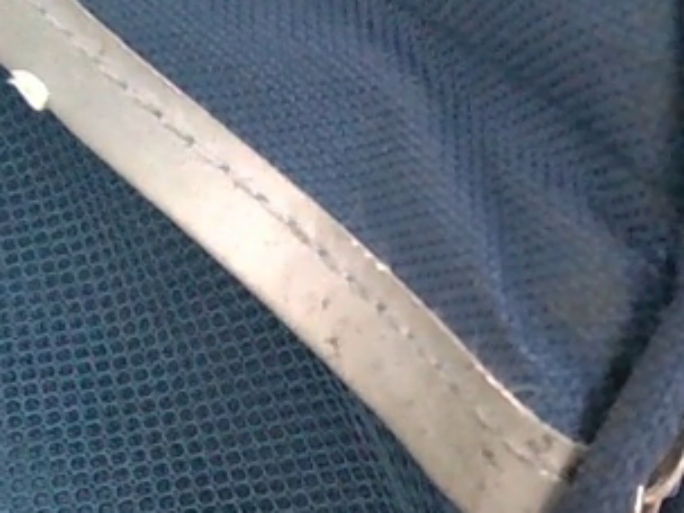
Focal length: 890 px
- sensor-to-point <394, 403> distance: 7.6 centimeters
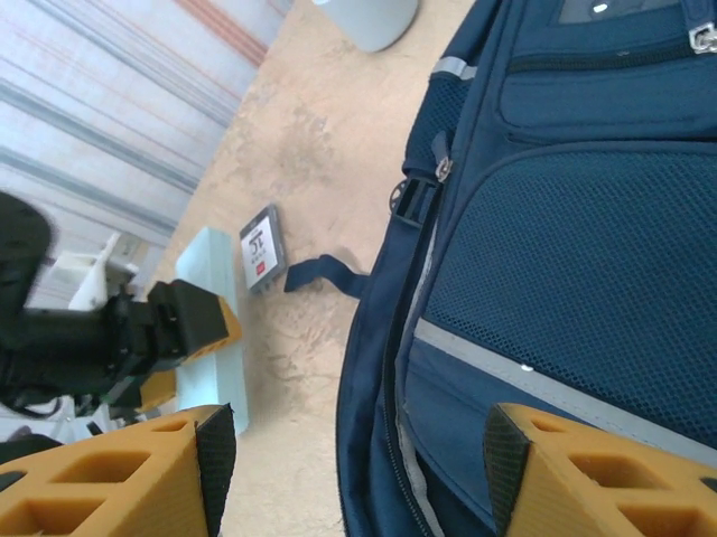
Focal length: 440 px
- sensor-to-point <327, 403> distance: 31.9 centimeters
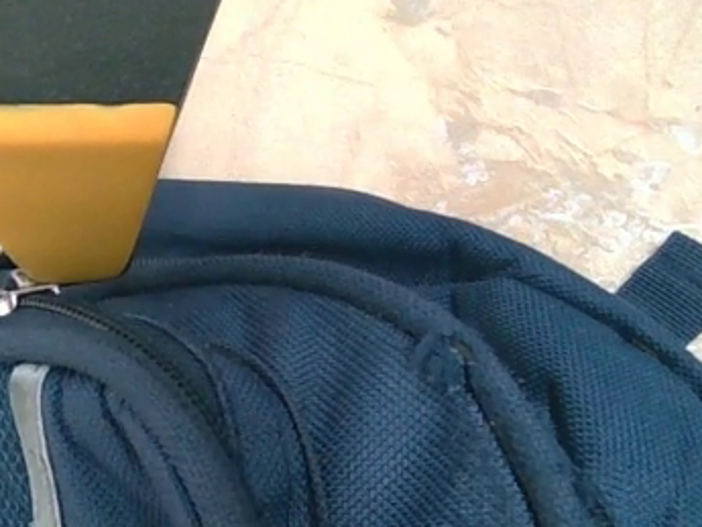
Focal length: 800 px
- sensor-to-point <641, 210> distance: 23.8 centimeters
